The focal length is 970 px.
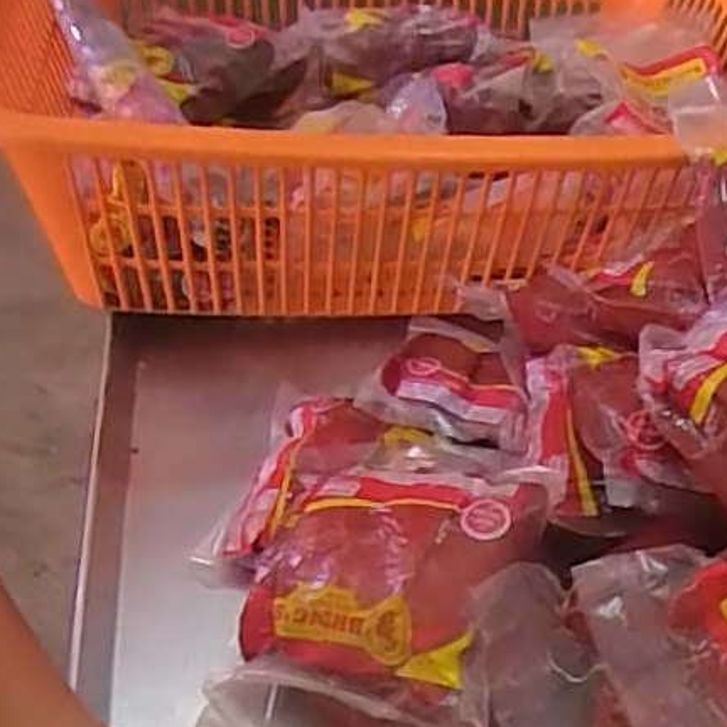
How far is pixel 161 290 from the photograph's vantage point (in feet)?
2.036

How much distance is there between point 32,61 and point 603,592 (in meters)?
0.570

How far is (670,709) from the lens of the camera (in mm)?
383

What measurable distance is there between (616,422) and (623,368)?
1.42 inches

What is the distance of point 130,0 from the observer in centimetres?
77.4

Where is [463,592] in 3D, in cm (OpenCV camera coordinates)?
(4.2, 9.7, 40.2)

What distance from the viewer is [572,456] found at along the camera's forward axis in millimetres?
486

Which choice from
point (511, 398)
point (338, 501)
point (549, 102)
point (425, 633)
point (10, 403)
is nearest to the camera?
point (425, 633)

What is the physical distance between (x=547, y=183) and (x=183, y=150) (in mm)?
212

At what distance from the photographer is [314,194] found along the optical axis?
1.905 feet

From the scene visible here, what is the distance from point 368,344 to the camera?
64.5cm

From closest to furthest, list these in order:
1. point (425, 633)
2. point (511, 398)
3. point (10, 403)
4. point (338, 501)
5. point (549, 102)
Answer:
point (425, 633) < point (338, 501) < point (511, 398) < point (549, 102) < point (10, 403)

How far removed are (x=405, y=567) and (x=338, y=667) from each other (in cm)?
5.3

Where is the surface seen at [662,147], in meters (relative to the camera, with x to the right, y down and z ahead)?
(0.169, -0.122, 0.538)

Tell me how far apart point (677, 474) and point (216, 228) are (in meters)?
0.302

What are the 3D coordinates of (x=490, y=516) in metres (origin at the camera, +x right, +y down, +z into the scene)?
(0.056, 0.068, 0.425)

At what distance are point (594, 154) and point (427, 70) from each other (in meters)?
0.203

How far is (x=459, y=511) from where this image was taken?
1.417 feet

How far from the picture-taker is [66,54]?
2.358 feet

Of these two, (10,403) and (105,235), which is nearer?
(105,235)

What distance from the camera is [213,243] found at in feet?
1.939

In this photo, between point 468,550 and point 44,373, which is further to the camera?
point 44,373

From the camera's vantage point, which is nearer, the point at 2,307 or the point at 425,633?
the point at 425,633
